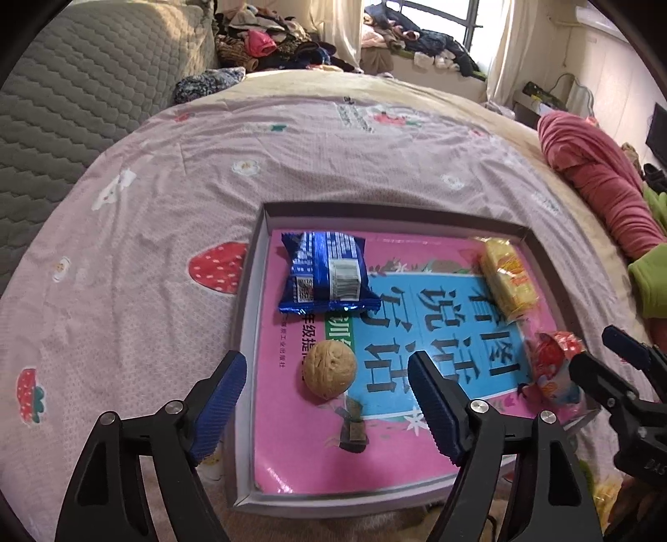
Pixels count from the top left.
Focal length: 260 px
So that the arms' paths don't cross, which object should the left-hand arm in the image handle, the yellow snack packet at [507, 275] or the walnut? Answer: the walnut
From the camera's angle, does the yellow snack packet at [507, 275] head right if it's pushed away from the walnut? Answer: yes
Reading the picture as a north-up map, is the walnut further south than the yellow snack packet at [507, 275]? Answer: yes
